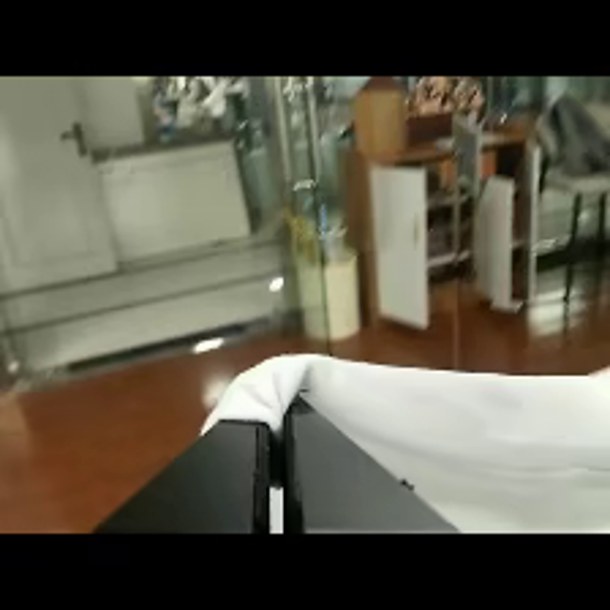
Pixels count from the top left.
camera to the spot at pixel (102, 219) distance pls
[centimetres] Don't use digits. two hundred seventy-nine centimetres
Can you tell how far the spot at pixel (349, 322) is from the camera (centimetres)? Don't use digits. two hundred ninety-six centimetres
Going by depth from the camera, is the spot at pixel (132, 464) the nearer one relative to the spot at pixel (197, 115)? Return a boolean. true
Can you tell how far the spot at pixel (224, 254) is from the camera (centimetres)? Don't use digits. two hundred ninety-six centimetres
What's the z-distance of the spot at pixel (499, 197) from the camera (centimetres)? Don't use digits. two hundred seventy-six centimetres
Estimate how far from the lens the spot at pixel (151, 145) is. [centimetres] Don't use digits. two hundred seventy-two centimetres
